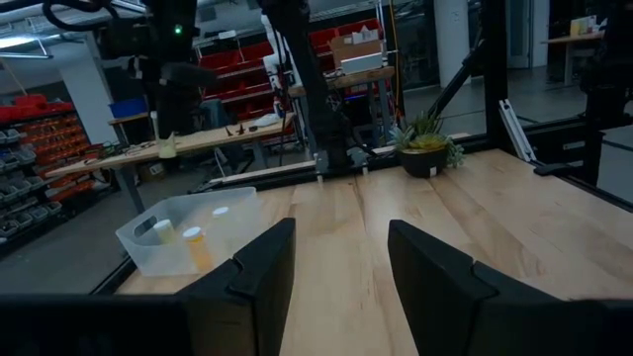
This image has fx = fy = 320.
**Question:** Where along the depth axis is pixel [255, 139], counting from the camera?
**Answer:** approximately 2.436 meters

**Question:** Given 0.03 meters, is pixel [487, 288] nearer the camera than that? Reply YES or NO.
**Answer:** NO

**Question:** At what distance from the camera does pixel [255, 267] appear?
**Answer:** approximately 0.070 meters

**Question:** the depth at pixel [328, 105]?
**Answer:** approximately 0.696 meters

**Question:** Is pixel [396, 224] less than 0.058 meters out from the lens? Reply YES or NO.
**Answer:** NO

